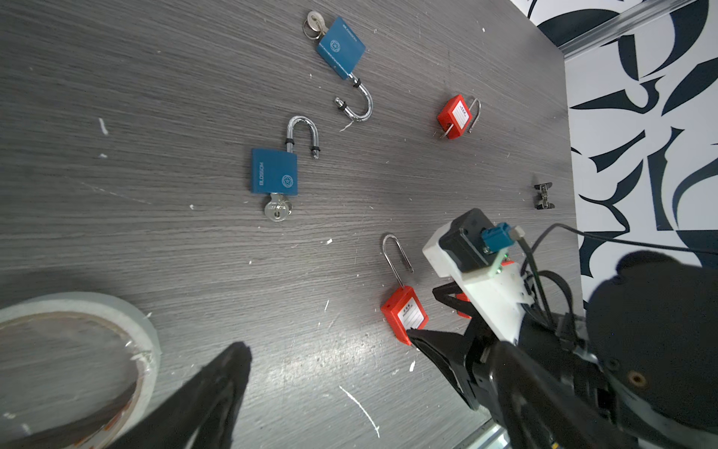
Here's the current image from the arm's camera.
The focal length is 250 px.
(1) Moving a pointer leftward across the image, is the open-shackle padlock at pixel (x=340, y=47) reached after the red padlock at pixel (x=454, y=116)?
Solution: Yes.
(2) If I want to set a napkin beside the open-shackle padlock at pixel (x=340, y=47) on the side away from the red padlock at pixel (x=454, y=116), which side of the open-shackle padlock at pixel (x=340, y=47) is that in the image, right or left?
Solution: Left.
